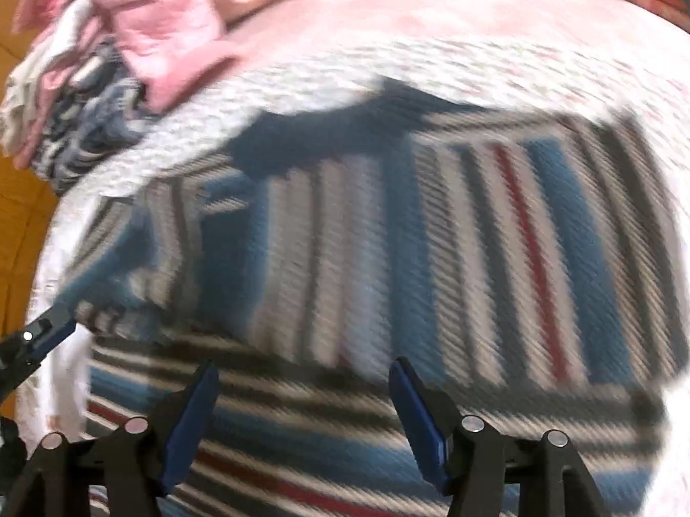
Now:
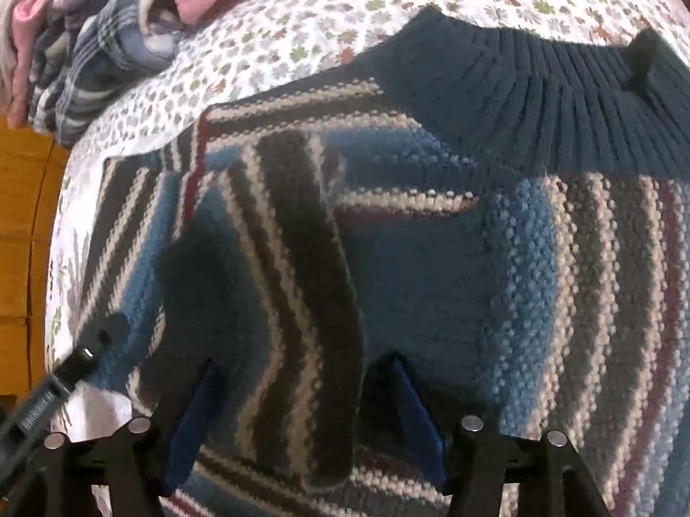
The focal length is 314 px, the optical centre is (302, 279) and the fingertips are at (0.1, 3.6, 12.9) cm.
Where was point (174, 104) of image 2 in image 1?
[140, 168]
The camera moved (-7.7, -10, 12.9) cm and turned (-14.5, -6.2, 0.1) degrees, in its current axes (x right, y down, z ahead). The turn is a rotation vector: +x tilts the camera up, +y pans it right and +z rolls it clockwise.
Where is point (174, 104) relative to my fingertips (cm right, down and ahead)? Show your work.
Match in image 1: (140, 168)
Lens distortion: too large to triangulate
Estimated depth: about 22.3 cm
Right of the camera: about -11.0 cm
Down from the camera: about -15.0 cm
From the fingertips = (right, down, depth) - fingertips = (-11.0, -15.0, 22.3) - (0.1, 3.6, 12.9) = (-11.1, -18.6, 9.4) cm
Would the fingertips close on that exact spot? no
